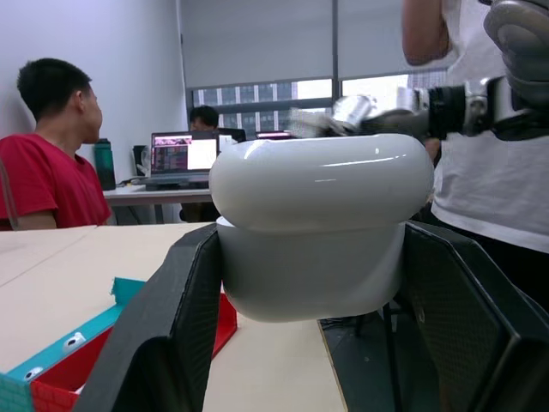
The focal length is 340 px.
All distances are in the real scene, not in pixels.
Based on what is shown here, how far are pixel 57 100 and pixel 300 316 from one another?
1.18 meters

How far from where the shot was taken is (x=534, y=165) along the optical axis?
0.51m

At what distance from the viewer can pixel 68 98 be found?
1.02m

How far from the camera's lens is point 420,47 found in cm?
68.1

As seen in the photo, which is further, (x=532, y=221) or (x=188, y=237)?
(x=532, y=221)

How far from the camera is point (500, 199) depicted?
58.3 cm

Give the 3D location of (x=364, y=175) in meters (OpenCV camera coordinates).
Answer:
(0.021, -0.007, 0.077)

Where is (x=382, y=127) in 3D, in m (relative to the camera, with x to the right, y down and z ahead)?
(0.119, -0.088, 0.369)

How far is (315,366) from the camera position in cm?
29.2

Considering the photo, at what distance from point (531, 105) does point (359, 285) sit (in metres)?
0.33

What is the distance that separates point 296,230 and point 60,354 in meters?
0.33

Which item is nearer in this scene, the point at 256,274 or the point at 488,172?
the point at 256,274

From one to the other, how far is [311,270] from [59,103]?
46.39 inches

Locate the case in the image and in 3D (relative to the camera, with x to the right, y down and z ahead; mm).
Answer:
(322, 184), at (11, -5, 76)

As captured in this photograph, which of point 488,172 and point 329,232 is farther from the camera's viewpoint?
point 488,172

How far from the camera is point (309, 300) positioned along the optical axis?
3.63 inches

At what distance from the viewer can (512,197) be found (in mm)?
562

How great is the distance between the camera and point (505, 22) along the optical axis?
246mm
